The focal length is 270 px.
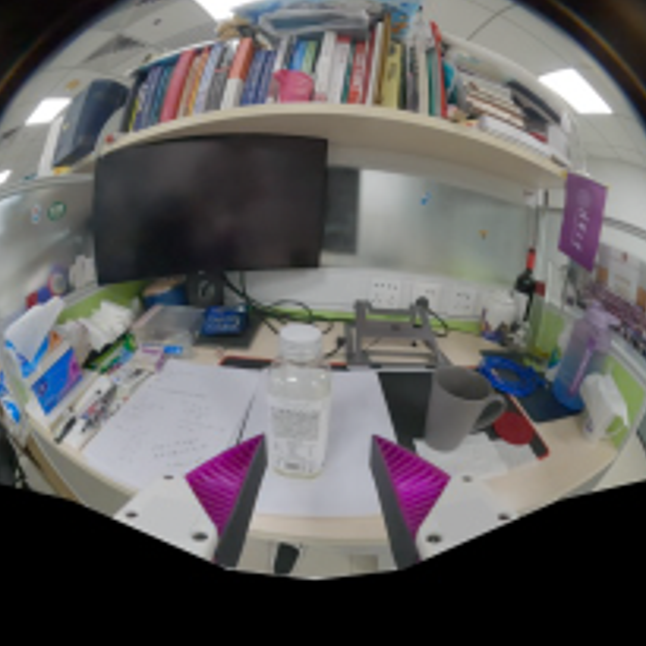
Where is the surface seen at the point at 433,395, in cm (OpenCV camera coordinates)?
(13.8, 9.0, 31.7)

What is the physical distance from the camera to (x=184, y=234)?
528 millimetres

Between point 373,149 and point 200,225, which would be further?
point 373,149

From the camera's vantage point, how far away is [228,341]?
0.584 m

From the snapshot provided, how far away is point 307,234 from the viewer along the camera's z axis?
0.605 m

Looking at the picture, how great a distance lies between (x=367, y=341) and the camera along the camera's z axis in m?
0.631

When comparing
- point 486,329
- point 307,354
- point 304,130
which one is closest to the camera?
point 307,354

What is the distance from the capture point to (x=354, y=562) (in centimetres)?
81.3

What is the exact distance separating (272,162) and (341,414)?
1.697 ft

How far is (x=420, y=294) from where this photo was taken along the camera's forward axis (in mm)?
695

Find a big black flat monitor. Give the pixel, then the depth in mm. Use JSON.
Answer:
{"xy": [209, 209], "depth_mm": 523}

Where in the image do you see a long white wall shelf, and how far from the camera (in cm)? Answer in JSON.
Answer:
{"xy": [310, 121], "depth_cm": 41.4}

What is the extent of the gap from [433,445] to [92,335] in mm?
632

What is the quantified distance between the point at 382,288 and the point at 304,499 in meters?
0.550

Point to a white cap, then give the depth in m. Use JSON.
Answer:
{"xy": [300, 341], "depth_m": 0.224}

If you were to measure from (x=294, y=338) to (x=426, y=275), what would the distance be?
1.934 ft

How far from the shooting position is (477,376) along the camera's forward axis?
332 millimetres

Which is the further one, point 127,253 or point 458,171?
point 458,171

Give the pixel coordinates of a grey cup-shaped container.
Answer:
(461,398)

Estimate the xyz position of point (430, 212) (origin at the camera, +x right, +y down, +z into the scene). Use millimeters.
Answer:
(282, -291, 645)

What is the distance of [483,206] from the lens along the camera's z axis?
62.2 cm
